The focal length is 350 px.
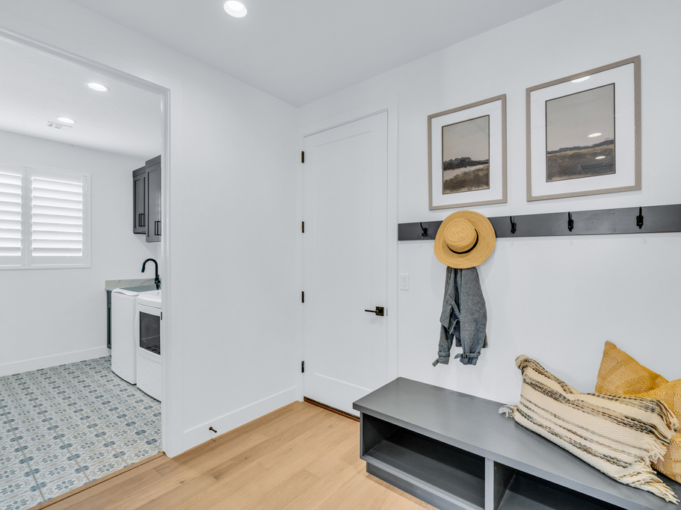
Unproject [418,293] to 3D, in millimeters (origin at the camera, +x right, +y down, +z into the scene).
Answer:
(506, 249, 2224)

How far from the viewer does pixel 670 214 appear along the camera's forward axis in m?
1.42

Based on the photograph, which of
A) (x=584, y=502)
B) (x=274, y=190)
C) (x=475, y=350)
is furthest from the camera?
(x=274, y=190)

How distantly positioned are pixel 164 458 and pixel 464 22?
3.06m

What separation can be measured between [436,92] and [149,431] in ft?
9.71

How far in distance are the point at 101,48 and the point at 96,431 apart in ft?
7.92

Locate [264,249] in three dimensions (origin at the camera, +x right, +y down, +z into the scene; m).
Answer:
(-0.58, -0.04, 2.70)

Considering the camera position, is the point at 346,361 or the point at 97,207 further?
the point at 97,207

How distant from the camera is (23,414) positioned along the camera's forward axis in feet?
8.95

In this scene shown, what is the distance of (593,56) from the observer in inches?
63.8

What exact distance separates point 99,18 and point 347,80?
1.47 m

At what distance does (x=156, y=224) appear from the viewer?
12.5ft

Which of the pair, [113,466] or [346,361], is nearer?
[113,466]

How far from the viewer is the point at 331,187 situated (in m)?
2.70

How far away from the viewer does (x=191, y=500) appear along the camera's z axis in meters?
1.76

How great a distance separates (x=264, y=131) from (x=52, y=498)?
2510mm

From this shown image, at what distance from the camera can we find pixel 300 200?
2.92 metres

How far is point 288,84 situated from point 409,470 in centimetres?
259

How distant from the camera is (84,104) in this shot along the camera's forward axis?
2.91 m

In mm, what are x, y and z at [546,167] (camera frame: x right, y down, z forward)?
(1049, -444, 1743)

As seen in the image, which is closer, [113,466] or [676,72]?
[676,72]

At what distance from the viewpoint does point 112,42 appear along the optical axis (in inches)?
74.8

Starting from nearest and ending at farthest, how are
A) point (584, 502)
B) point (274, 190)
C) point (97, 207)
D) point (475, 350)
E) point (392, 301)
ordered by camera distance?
1. point (584, 502)
2. point (475, 350)
3. point (392, 301)
4. point (274, 190)
5. point (97, 207)
